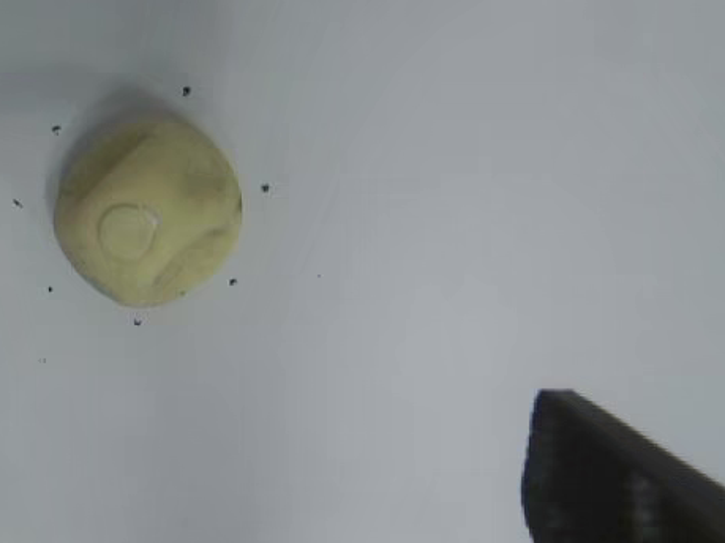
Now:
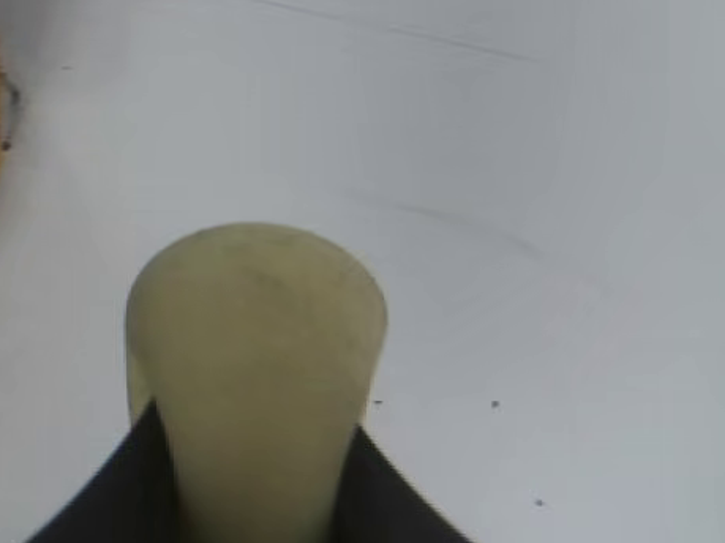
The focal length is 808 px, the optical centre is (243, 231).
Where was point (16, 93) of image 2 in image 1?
out of view
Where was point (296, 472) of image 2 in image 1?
moved
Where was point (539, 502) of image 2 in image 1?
[262, 181]
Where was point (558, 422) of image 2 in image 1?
[253, 82]
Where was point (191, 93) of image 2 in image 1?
out of view
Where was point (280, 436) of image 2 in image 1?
moved
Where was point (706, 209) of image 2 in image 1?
out of view
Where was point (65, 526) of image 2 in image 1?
on the gripper
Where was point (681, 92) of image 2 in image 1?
out of view
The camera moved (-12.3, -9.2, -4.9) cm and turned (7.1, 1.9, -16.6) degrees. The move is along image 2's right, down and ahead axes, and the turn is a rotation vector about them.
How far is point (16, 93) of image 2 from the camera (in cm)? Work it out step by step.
Same point in image 1: out of view, so can't triangulate
Depth by eye ≈ 32.4 cm
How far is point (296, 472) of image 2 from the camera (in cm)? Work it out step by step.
Same point in image 1: it moved, so can't triangulate
Depth by eye ≈ 9.3 cm
